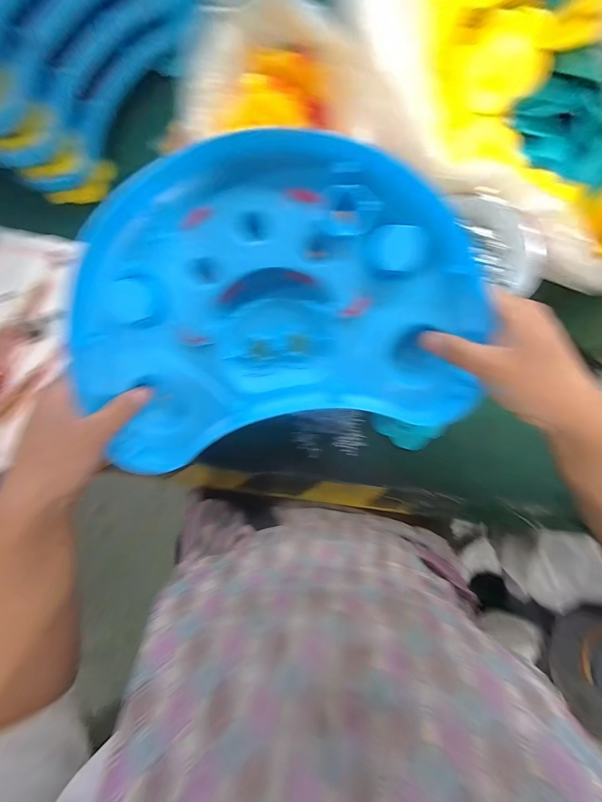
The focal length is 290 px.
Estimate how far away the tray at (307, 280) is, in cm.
23.4
